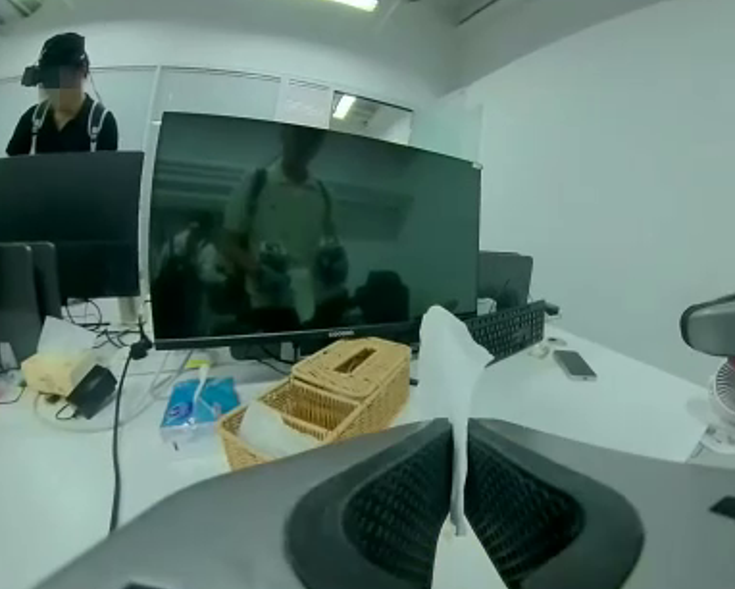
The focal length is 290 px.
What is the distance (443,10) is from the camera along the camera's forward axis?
2.48 m

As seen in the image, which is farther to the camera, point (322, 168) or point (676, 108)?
point (676, 108)

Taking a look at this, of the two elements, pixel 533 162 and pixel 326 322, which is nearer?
pixel 326 322

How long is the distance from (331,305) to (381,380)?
0.554 feet

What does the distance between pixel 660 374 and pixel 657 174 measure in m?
1.06

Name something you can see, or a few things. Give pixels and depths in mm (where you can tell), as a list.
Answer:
- tissue (456,384)
- person (58,112)
- box (329,387): 391 mm

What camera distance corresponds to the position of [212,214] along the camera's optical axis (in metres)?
0.44

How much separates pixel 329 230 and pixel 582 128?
5.663 ft

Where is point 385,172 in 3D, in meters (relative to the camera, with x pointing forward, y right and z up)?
(0.515, 0.027, 0.226)

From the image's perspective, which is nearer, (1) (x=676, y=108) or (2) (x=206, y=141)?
(2) (x=206, y=141)

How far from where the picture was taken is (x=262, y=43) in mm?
2192

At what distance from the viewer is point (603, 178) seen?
1.15 meters

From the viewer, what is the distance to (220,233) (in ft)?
1.46

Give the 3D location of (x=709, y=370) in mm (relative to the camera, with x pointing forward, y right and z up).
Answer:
(675, 1392, -363)

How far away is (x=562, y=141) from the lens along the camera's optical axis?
4.556 ft

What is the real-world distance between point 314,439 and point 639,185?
165.8cm

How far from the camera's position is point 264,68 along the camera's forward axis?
2.28 meters

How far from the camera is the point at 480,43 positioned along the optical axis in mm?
2302
